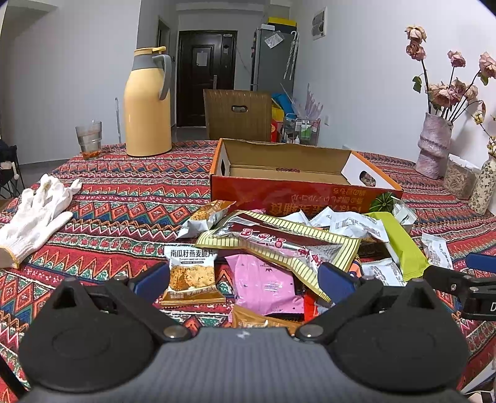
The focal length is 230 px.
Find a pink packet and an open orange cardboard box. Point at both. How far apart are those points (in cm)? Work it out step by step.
Pink packet: at (263, 285), depth ≈ 21.7 cm
Open orange cardboard box: at (304, 189), depth ≈ 32.3 cm
Offset across the image ≈ 12.1 cm
Depth offset = 32.3 - 21.7 = 10.6 cm
Distance = √(offset across the image² + depth offset²) = √(12.1² + 10.6²) = 16.1 cm
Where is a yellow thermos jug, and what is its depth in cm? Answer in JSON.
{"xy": [148, 102], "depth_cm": 52.3}
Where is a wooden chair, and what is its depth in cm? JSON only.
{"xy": [238, 115], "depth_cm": 119.4}
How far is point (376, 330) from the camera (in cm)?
5.2
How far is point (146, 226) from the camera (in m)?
0.316
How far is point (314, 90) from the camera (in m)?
2.123
